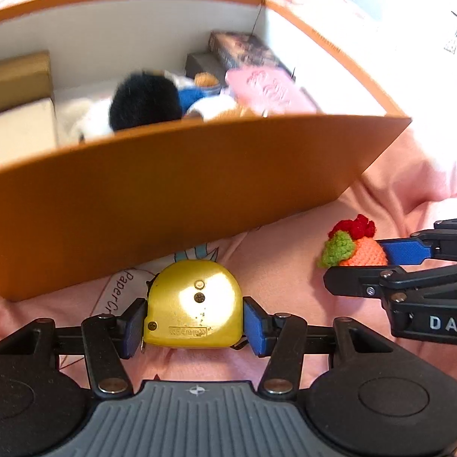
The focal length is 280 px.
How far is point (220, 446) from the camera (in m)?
0.043
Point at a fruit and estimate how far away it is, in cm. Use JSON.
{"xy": [361, 255], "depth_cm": 15.8}
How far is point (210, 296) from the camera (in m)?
0.144
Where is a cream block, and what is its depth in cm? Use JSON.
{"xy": [21, 131], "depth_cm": 18.3}
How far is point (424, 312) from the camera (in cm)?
9.0
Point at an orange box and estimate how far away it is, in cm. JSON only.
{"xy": [128, 208], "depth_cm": 11.7}
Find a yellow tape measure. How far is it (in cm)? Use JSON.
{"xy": [193, 305], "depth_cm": 14.2}
